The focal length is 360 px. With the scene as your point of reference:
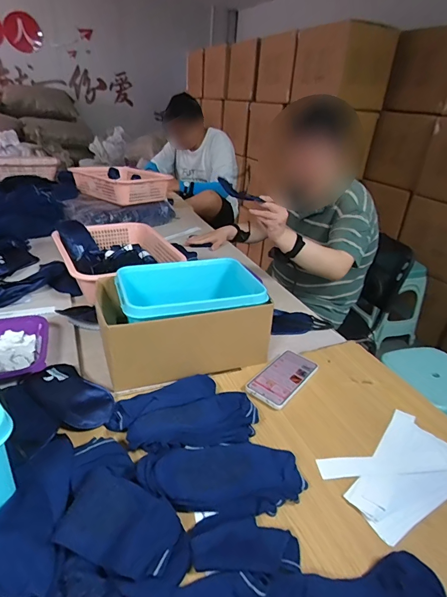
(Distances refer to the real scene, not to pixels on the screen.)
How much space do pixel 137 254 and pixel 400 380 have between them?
0.808 meters

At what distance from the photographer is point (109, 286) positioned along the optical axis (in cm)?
77.9

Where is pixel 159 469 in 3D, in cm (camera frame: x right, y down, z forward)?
(-9.1, 24.3, 51.4)

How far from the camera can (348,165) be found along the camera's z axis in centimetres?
106.7

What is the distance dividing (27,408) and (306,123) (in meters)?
1.053

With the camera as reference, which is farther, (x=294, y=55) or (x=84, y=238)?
(x=294, y=55)

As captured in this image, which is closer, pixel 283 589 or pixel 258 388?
pixel 283 589

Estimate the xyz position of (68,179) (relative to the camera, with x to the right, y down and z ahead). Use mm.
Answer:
(-659, -508, 1539)

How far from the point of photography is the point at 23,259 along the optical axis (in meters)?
1.090

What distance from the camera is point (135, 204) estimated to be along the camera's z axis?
4.656 feet

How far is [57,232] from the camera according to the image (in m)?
1.077

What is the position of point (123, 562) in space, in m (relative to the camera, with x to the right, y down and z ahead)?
(-0.108, 0.285, 0.390)

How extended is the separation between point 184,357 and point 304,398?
24.2 centimetres

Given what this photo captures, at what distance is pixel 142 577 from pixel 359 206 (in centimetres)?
110.1

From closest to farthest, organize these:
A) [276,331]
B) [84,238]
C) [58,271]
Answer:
[276,331] → [58,271] → [84,238]

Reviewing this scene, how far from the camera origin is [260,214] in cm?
98.4

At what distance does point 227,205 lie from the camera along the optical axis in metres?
2.198

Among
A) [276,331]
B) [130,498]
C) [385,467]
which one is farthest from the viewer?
[276,331]

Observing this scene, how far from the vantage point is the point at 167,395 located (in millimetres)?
636

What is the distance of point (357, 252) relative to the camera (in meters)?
1.183

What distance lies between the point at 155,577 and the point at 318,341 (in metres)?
0.609

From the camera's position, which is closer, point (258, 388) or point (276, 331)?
point (258, 388)

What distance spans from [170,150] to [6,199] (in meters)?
1.188
